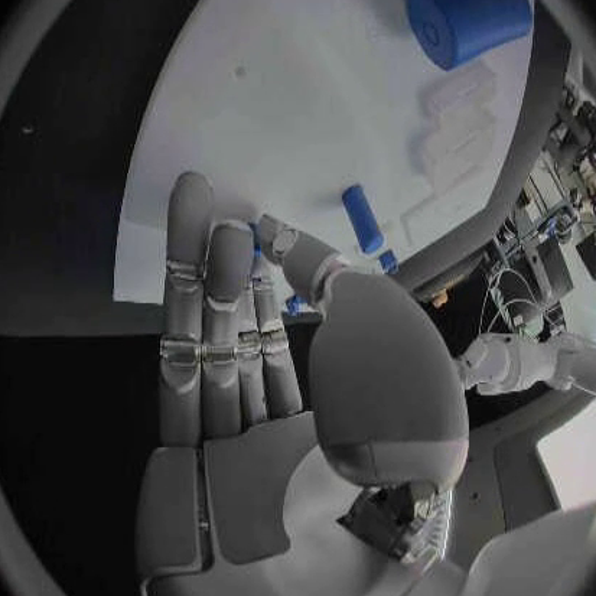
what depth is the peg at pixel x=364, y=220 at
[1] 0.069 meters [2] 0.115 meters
[2]
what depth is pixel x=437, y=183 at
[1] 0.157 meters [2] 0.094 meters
[1]
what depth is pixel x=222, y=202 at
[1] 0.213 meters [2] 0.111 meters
[2]
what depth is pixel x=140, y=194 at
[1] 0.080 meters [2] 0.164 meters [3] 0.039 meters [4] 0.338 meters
[1]
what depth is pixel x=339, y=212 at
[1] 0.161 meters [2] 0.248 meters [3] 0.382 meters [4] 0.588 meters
[1]
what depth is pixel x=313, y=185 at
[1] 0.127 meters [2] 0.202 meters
[1]
